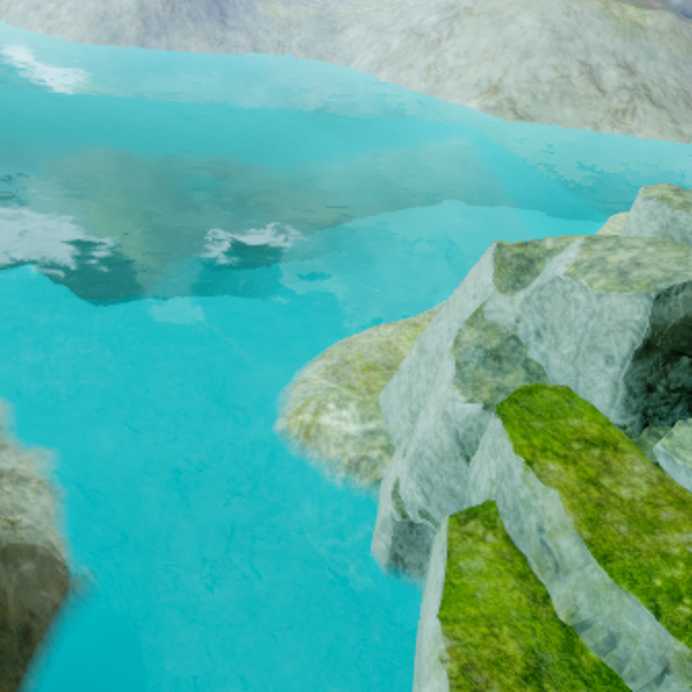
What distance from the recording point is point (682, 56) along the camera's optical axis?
40348 mm

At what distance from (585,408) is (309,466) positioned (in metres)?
4.85

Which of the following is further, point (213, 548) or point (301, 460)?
point (301, 460)

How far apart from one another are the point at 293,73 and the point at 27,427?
118 ft

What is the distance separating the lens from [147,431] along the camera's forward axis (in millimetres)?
11677

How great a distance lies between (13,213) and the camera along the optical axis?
29.8 m

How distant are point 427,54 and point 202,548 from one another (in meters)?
35.8

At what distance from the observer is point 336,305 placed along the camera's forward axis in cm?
1730

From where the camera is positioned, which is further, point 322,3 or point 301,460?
point 322,3

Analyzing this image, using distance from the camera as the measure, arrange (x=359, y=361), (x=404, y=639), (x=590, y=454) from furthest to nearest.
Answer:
1. (x=359, y=361)
2. (x=404, y=639)
3. (x=590, y=454)

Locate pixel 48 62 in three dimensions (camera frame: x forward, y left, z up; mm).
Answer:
(34484, 17481, 16547)

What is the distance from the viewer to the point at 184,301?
50.5ft

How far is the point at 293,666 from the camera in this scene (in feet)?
30.8

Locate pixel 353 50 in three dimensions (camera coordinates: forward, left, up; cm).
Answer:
(4189, -56, 1972)

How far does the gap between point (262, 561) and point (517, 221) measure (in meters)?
18.0

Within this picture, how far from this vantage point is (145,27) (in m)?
37.4

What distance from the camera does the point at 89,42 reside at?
3597cm

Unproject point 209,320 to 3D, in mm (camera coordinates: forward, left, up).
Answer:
(14853, 3146, 609)

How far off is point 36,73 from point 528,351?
35.1 m

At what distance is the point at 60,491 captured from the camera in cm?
990

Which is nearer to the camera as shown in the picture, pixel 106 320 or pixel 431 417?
pixel 431 417

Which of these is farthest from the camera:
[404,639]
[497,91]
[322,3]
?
[322,3]

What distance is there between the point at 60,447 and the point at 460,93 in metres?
32.5
